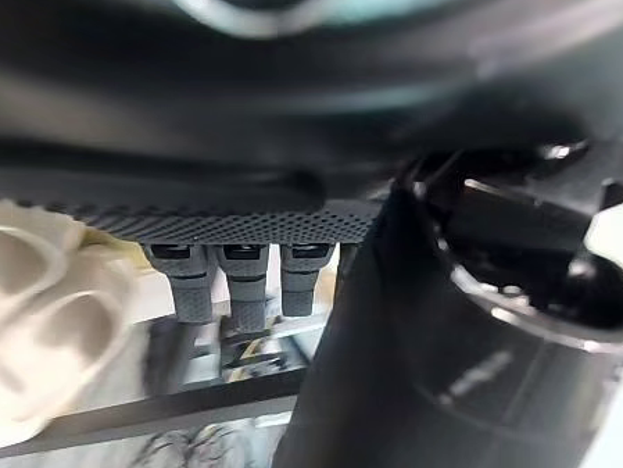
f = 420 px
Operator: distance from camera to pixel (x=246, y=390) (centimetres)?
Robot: 33cm
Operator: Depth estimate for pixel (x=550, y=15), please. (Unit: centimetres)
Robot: 4cm
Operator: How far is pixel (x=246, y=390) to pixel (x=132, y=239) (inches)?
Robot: 10in
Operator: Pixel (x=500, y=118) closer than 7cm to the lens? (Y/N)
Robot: Y
